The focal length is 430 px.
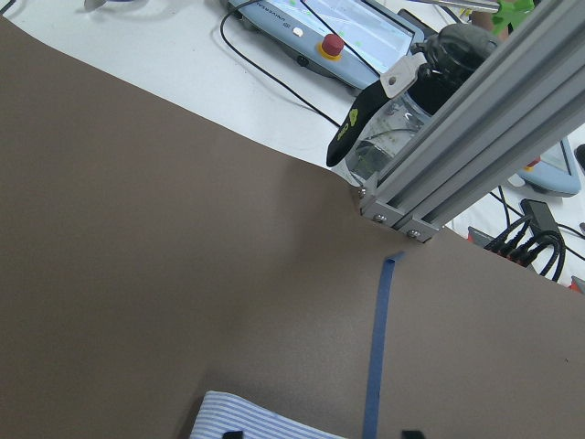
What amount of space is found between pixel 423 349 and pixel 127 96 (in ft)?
0.939

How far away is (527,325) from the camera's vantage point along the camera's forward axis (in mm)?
361

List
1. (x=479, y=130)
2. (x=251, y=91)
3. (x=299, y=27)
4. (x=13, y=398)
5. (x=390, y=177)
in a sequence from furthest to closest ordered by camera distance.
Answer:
(x=299, y=27)
(x=251, y=91)
(x=390, y=177)
(x=479, y=130)
(x=13, y=398)

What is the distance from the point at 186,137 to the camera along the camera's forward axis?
31.9 cm

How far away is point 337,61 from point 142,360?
47.7 centimetres

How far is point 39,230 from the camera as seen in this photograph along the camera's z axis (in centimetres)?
24.4

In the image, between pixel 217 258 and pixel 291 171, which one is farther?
pixel 291 171

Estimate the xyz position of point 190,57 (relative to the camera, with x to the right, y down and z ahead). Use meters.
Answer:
(-0.125, -0.201, 0.519)

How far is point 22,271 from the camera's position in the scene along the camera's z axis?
0.230 m

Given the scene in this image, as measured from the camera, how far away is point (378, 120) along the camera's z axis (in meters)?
0.332

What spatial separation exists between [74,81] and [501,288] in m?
0.380

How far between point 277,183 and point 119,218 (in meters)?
0.119

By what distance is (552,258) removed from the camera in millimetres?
459

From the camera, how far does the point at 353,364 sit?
279 millimetres

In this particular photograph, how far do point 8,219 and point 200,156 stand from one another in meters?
0.128

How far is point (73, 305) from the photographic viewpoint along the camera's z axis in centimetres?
23.1

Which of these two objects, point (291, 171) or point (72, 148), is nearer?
point (72, 148)

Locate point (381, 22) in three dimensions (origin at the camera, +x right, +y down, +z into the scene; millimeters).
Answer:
(143, -322, 686)

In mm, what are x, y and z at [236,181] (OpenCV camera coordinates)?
(-42, -30, 316)

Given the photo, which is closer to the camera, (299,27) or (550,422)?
(550,422)

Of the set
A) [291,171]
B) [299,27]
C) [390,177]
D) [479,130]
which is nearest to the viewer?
[479,130]

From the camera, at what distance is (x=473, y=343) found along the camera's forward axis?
327mm

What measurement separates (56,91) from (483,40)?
296 millimetres
